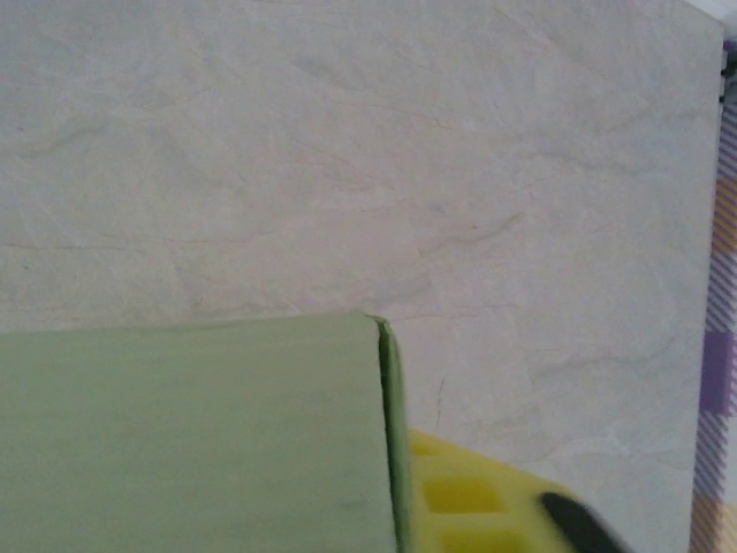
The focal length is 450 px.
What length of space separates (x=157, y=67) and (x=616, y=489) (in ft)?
1.524

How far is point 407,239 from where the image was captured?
0.307 meters

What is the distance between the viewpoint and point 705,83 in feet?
1.452

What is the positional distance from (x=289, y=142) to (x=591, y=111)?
265mm

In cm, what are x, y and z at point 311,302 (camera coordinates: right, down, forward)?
(-3.2, 1.5, 27.9)

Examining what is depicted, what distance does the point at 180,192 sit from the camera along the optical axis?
251 mm

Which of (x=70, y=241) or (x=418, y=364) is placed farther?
(x=418, y=364)

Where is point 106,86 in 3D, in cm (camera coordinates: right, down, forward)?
(-13.6, -10.1, 23.7)

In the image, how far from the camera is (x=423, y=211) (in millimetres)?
312

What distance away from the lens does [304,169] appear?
279mm

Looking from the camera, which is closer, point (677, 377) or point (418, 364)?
point (418, 364)

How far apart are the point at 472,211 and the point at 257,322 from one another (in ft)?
0.565

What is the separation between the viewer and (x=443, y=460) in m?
0.075

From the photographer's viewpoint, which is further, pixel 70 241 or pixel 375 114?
pixel 375 114

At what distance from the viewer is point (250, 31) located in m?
0.267

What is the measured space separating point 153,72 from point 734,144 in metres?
0.542

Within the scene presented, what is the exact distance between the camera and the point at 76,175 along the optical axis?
0.231 meters
